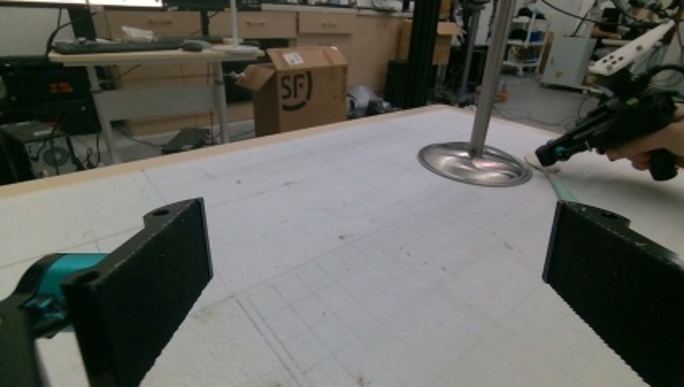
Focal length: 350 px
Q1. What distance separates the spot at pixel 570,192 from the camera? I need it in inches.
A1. The spot at pixel 570,192 sits about 16.9 in away.

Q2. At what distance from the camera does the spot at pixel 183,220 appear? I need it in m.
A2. Somewhere near 0.082 m.

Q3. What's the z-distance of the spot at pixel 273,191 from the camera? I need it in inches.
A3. 15.3 in, roughly.

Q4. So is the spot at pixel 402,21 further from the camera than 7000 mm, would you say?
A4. Nope.

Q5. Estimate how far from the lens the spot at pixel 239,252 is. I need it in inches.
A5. I'd estimate 11.3 in.

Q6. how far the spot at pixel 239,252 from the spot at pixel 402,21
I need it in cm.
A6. I get 334.7 cm.

